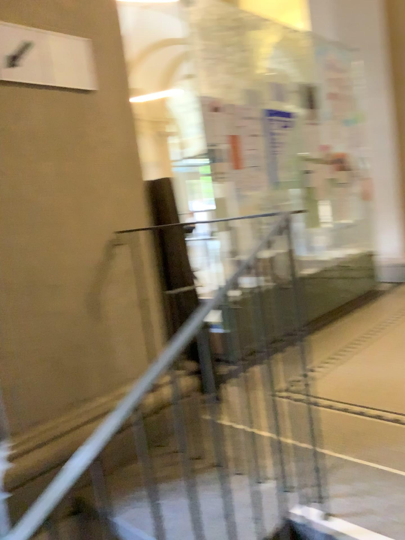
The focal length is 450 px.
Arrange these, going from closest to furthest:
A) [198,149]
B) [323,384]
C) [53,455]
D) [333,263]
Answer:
[53,455] < [323,384] < [198,149] < [333,263]

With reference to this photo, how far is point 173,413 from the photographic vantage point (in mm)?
2152

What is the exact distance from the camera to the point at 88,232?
1956 mm

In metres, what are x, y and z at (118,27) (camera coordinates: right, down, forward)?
(-0.39, -1.11, 2.08)

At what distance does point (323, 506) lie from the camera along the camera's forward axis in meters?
1.51

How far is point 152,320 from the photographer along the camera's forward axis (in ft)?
7.30

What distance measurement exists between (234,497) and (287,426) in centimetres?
49

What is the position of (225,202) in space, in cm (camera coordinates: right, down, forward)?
(15, -44, 299)

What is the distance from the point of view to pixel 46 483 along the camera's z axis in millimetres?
1662

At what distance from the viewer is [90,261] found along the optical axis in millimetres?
1963

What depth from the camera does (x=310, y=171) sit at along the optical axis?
3850 millimetres

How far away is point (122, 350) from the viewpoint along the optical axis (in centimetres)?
209

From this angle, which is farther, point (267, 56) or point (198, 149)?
point (267, 56)

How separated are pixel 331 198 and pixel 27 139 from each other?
2960 millimetres

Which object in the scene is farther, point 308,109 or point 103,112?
point 308,109

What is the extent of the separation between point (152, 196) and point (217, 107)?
3.10ft

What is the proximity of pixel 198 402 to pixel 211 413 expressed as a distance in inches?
11.2

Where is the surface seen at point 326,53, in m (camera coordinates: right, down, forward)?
(1.12, -1.96, 4.09)

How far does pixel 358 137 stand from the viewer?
174 inches

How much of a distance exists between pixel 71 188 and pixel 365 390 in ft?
5.73

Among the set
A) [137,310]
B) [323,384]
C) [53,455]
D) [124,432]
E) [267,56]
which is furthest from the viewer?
[267,56]

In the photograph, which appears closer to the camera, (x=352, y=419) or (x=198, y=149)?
(x=352, y=419)

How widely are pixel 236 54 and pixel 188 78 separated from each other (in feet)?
1.82
